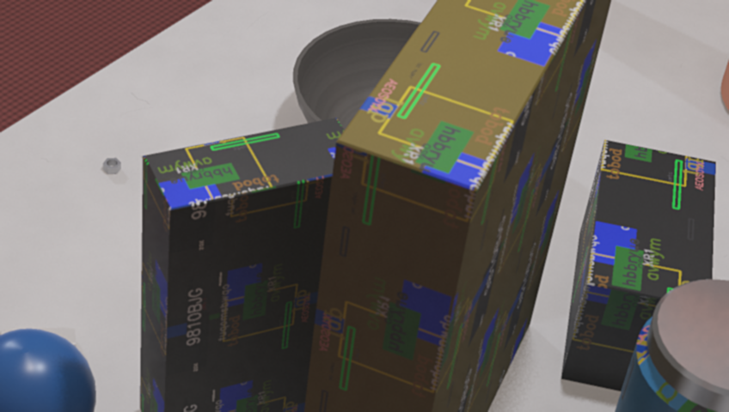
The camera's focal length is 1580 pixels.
is the box at <233, 269> behind the nut at <112, 162> depth-wise

No.

Relative to the camera, is the point at <199, 141> nearer than the point at <268, 155>?

No.

Quick one: depth of the point at <572, 276>? Answer in a sentence.

By my estimate, the point at <572, 276> is 93.2 centimetres from the camera.

does the camera sit more than 100 centimetres from the point at <301, 126>

No.

So how far is the nut at <112, 162> from the point at <572, 276>? Answer in a sentence.

The 3D distance between the nut at <112, 162> and the point at <572, 276> comes to 28.6 centimetres.

